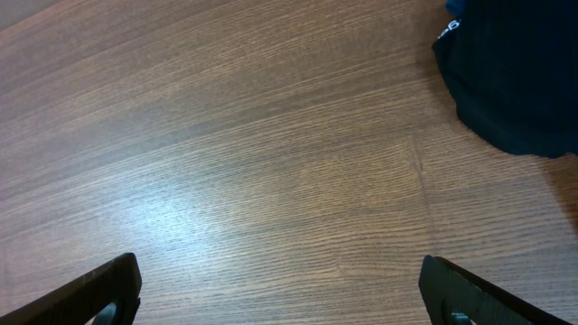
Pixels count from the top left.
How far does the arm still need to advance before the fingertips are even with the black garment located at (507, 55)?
14.2 centimetres
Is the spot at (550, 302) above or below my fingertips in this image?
Below
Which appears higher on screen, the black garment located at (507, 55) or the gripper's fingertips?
The black garment located at (507, 55)
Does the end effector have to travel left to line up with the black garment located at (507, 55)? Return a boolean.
False
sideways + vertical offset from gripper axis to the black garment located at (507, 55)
Right: 15.2 centimetres; up: 5.5 centimetres
